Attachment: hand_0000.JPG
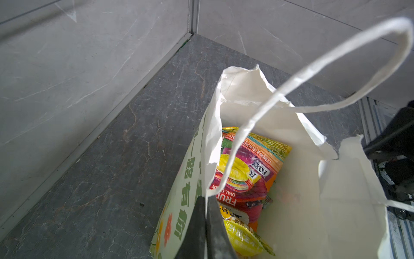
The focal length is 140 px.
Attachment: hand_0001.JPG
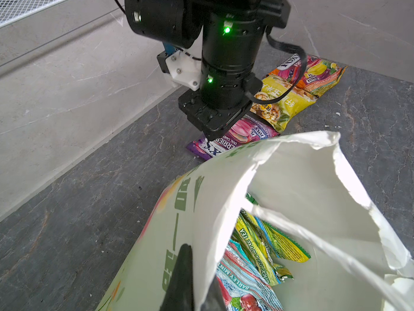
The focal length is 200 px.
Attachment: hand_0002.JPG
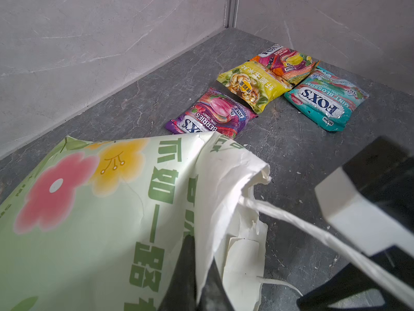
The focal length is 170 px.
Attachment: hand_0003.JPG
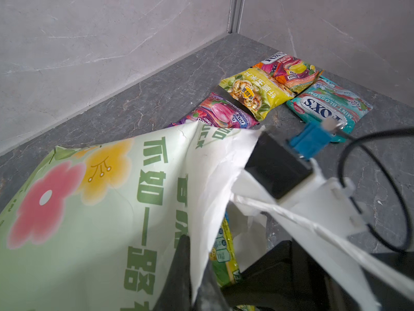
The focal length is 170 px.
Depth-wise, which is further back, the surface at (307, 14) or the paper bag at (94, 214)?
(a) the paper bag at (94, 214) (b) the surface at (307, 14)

b

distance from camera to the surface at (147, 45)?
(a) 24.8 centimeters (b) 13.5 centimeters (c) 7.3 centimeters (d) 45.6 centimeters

d

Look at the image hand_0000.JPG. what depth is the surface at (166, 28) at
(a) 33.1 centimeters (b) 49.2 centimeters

b

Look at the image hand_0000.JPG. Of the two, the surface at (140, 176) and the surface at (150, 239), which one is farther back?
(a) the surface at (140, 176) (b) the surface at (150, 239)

a

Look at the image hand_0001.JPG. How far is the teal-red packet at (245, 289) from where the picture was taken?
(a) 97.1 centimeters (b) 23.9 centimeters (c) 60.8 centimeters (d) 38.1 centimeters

b

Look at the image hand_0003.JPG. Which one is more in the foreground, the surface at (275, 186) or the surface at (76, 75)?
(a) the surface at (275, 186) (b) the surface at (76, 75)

a

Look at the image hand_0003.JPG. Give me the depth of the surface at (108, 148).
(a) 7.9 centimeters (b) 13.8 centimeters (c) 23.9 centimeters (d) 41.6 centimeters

b

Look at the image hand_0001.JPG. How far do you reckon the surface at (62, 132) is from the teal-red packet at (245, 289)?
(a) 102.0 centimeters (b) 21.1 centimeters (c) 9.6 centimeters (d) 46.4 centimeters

d

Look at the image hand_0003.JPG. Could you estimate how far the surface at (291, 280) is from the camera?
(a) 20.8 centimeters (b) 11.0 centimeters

b

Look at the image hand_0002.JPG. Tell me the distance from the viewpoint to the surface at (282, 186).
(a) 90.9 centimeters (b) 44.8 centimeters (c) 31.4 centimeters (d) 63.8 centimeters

c

